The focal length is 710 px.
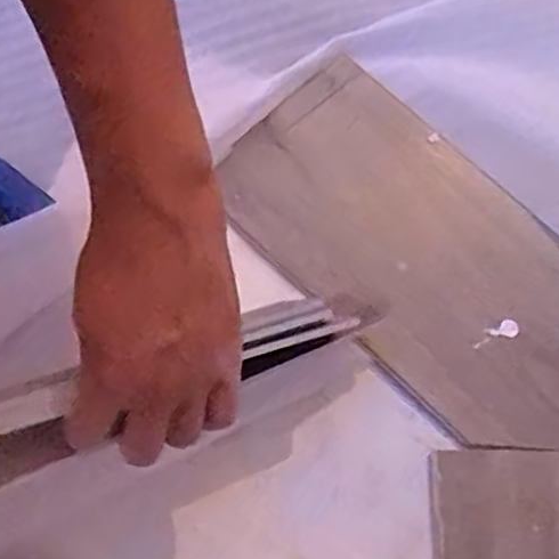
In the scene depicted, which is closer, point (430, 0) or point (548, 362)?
point (548, 362)

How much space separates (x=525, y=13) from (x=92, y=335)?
46.5 cm

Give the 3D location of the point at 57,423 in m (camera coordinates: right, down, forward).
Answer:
(-0.115, 0.075, 0.370)

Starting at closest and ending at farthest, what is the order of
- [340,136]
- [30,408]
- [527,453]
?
[30,408] < [527,453] < [340,136]

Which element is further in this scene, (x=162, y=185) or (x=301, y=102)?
(x=301, y=102)

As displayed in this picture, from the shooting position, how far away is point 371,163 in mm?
564

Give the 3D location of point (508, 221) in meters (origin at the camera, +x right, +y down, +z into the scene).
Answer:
(0.177, -0.044, 0.545)

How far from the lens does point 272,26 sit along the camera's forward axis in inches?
23.86

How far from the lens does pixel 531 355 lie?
0.501 meters

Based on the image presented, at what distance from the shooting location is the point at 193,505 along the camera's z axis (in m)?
0.470

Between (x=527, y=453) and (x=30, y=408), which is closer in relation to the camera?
(x=30, y=408)

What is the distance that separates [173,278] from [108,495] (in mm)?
204

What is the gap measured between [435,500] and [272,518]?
11.1 centimetres

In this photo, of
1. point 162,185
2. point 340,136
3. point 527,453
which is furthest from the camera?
point 340,136

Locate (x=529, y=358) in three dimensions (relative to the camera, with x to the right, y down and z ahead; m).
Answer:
(0.180, 0.057, 0.500)

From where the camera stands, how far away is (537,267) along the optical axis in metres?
0.531

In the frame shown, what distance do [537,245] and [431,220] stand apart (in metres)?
0.084

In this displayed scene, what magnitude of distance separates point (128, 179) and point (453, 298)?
281 mm

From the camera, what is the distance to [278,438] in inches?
19.36

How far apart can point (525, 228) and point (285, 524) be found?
11.28 inches

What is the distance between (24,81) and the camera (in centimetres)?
59.2

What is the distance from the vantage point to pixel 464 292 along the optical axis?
0.521 meters

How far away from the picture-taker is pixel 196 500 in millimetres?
472
